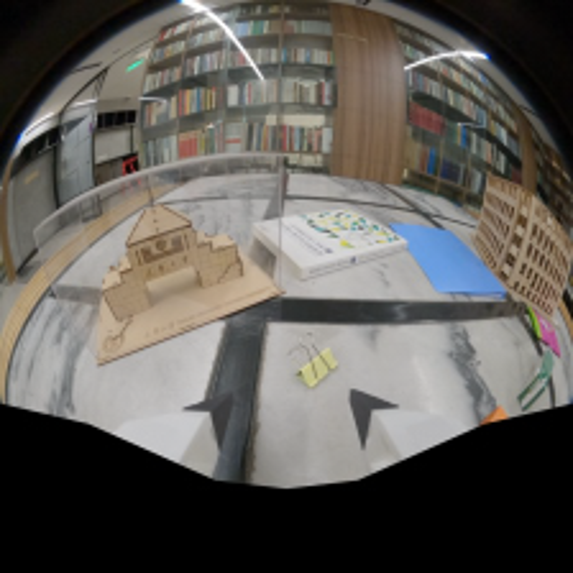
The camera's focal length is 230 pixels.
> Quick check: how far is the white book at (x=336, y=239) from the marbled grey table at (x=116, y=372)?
roughly 42.1 cm
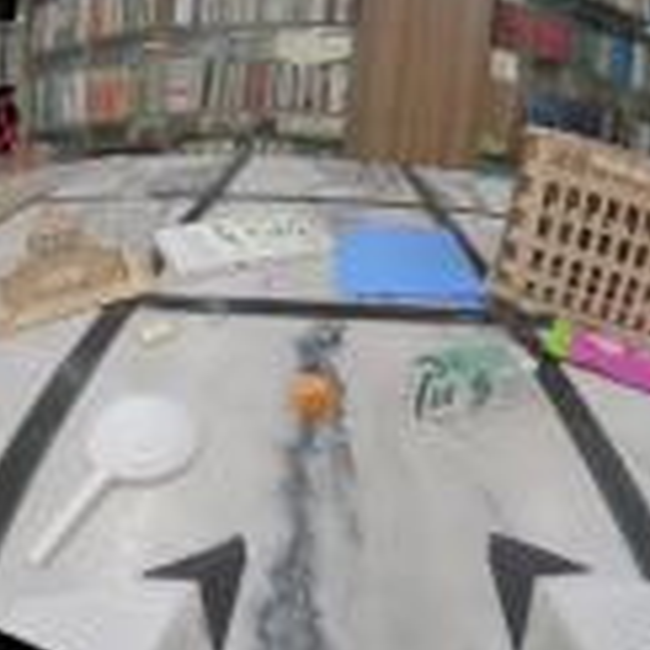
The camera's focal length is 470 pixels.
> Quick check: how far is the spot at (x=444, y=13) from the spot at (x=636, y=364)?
roughly 212.1 cm
